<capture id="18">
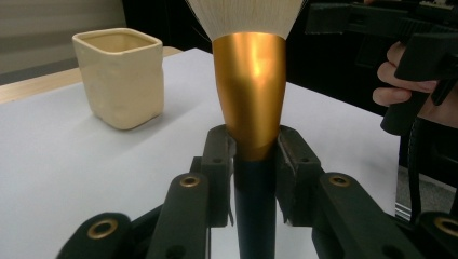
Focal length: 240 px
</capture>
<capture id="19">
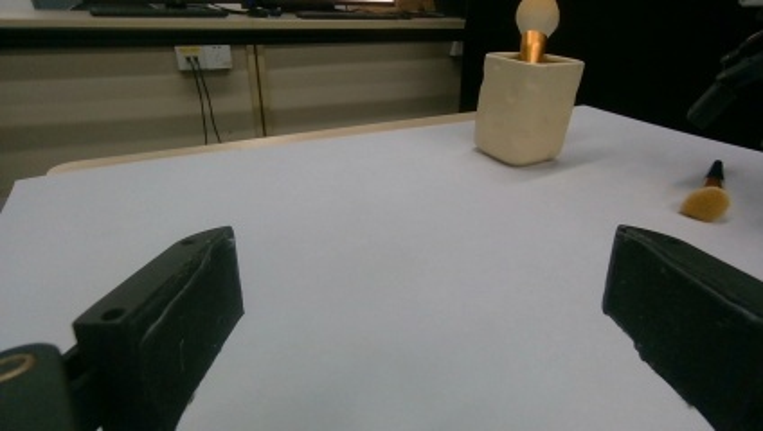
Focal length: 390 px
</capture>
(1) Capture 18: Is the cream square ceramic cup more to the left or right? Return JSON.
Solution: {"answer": "left"}
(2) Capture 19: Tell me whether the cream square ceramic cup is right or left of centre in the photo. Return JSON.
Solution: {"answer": "right"}
